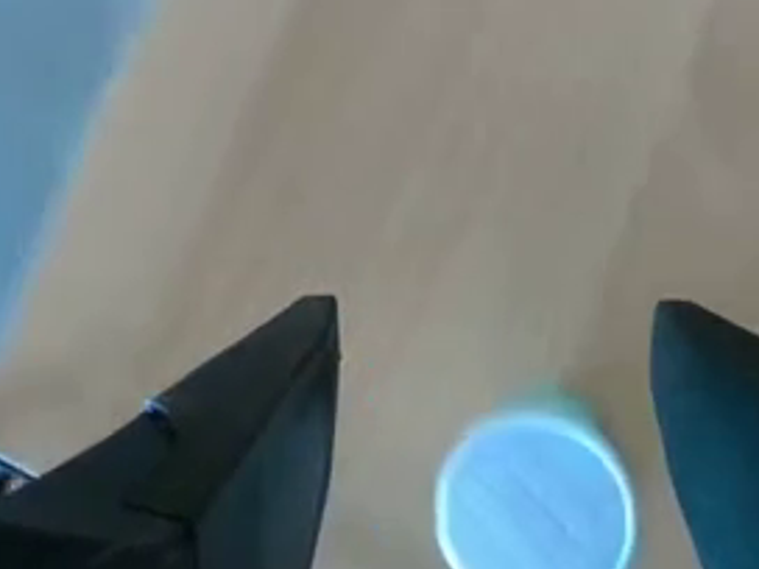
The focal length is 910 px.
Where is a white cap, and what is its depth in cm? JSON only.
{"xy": [531, 483], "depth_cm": 11.9}
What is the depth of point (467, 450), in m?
0.120
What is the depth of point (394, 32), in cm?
19.3
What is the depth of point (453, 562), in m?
0.119
